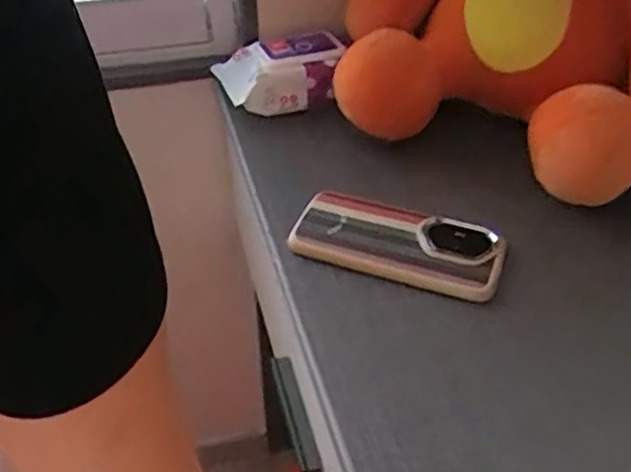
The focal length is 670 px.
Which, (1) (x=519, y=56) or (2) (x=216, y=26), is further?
(2) (x=216, y=26)

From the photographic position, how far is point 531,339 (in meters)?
0.48

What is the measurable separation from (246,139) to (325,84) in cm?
8.9

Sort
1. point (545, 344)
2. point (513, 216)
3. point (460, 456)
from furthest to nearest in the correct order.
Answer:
point (513, 216), point (545, 344), point (460, 456)

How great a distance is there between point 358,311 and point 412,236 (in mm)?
73

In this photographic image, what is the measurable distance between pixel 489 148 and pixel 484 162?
0.01 meters

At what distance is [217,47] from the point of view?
66.6 cm

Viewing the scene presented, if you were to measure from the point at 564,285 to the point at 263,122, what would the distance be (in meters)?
0.31

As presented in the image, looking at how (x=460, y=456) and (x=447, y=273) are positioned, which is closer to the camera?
(x=460, y=456)

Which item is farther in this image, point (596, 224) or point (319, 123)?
point (319, 123)

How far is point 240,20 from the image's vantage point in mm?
639

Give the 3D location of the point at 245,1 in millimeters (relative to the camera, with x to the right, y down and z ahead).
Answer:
(-65, -218, 626)

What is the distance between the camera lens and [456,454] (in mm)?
431

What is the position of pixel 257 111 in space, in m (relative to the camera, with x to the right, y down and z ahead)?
(-0.053, -0.115, 0.620)

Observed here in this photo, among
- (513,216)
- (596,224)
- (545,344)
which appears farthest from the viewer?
(513,216)

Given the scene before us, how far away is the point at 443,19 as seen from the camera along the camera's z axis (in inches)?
21.60

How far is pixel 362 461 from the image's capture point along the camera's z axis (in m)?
0.41

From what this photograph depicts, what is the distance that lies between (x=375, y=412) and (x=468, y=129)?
28.6 centimetres

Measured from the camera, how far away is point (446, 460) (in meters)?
0.42

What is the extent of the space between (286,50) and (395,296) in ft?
0.86

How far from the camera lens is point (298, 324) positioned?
0.48 meters

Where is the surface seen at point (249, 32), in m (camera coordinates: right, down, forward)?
(-0.063, -0.194, 0.642)

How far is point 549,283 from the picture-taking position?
1.999 feet
